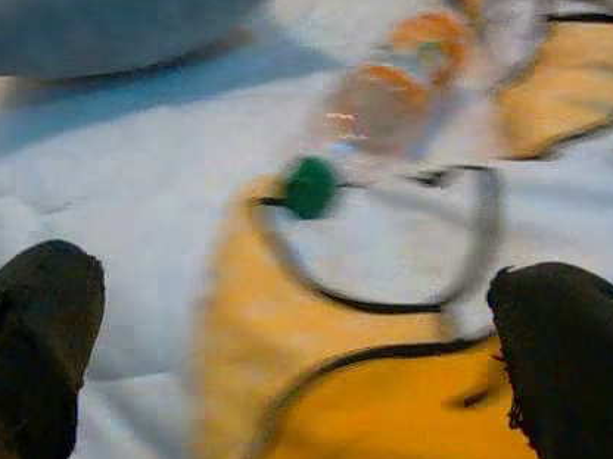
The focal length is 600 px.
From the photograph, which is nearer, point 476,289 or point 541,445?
point 541,445

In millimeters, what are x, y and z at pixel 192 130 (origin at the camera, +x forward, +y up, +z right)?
(401, 67, -77)

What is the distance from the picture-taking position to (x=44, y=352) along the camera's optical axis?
0.243 ft

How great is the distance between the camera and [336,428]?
21.6cm

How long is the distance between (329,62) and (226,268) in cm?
23.9

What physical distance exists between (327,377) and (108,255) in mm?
168

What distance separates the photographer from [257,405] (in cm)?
23.7

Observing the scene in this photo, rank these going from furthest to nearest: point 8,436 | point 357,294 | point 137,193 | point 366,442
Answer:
point 137,193 > point 357,294 > point 366,442 > point 8,436

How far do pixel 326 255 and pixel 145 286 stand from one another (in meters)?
0.105

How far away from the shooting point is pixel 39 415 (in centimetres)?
7.1

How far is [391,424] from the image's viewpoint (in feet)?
0.691

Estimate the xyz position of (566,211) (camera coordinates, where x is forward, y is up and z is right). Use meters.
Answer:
(0.264, 0.008, 0.109)

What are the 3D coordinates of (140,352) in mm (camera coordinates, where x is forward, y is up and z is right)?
(304, -64, -86)

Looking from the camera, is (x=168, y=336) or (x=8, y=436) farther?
(x=168, y=336)

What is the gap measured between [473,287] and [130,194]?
21.3 cm

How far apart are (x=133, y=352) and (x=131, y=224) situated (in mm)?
79

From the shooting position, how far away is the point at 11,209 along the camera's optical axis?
1.266 ft

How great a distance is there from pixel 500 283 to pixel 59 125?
0.383 m

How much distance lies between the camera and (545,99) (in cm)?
33.3

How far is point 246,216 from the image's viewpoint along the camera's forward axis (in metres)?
0.302

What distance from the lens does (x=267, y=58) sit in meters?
0.470

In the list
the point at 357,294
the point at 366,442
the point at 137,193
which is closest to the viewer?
the point at 366,442
